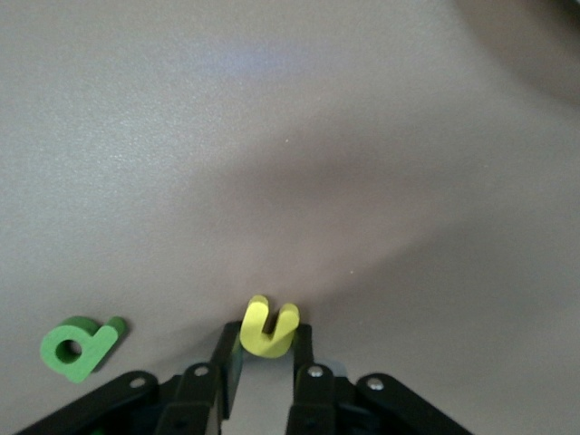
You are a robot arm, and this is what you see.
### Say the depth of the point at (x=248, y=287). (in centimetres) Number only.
15.4

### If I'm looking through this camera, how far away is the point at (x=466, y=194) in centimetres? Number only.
14.8

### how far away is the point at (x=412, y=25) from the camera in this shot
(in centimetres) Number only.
13.6

